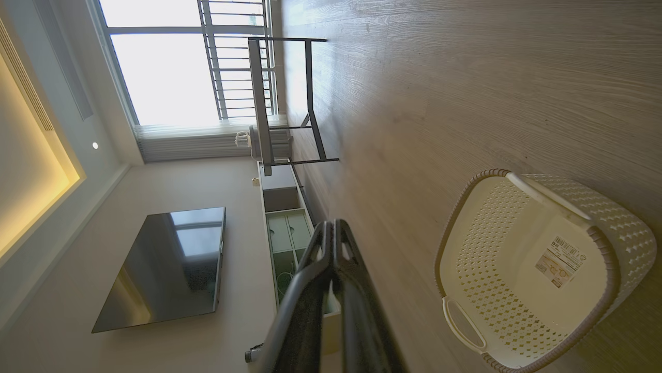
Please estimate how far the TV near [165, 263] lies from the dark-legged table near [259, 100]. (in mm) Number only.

1441

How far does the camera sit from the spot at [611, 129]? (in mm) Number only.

346

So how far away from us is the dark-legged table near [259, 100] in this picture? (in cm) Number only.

131.9

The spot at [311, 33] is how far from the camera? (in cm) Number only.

200.7

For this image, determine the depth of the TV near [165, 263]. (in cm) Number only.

188.1

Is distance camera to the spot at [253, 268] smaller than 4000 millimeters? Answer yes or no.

Yes.

